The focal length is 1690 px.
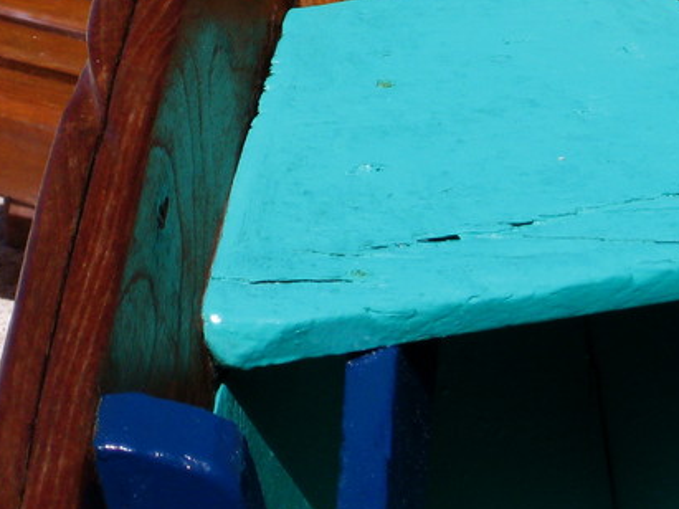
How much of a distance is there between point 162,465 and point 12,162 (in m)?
1.52

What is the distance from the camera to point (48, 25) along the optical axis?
260 centimetres

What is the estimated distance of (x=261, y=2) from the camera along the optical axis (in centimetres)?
150

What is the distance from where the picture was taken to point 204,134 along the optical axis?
1.30m

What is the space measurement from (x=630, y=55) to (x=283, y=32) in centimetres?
32

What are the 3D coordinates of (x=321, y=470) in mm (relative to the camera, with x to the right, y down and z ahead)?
(-15, 190, 1513)

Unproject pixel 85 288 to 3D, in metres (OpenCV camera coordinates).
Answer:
(-0.16, 0.02, 1.07)

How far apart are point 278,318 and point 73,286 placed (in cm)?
21

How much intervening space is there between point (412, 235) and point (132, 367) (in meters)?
0.28

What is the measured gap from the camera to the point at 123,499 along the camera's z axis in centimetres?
102

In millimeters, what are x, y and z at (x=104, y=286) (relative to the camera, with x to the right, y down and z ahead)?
(-146, 20, 1070)

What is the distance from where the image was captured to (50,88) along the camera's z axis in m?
2.45

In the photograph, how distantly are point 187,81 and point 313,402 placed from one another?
1.22 ft

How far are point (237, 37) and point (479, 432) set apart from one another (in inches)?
23.4

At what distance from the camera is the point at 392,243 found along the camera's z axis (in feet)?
4.21

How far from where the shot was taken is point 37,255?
106 cm

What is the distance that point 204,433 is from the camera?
1.03m

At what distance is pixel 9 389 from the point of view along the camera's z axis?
3.36ft
